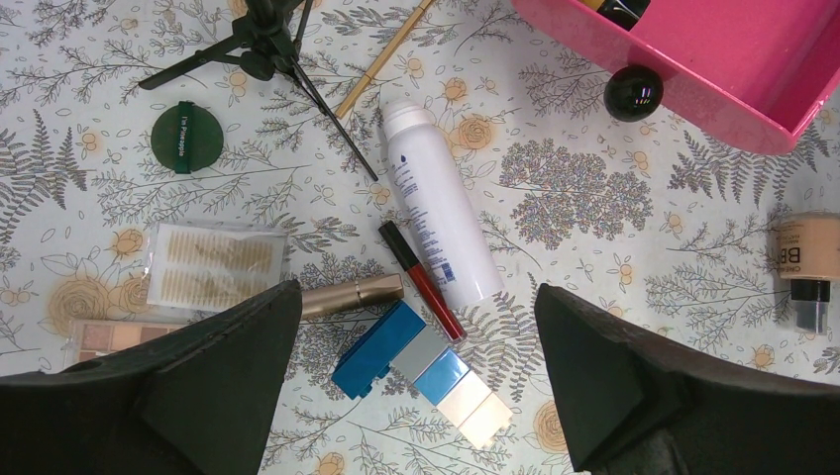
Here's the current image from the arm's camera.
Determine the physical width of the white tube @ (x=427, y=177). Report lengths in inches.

1.6in.

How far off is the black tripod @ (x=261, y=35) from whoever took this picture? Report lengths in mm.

261mm.

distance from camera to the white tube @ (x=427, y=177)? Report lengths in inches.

11.6in.

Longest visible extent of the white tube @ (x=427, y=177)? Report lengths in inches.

6.0in.

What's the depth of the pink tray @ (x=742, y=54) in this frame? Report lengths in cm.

24.8cm.

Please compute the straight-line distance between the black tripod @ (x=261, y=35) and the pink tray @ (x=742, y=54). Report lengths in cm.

28.9cm.

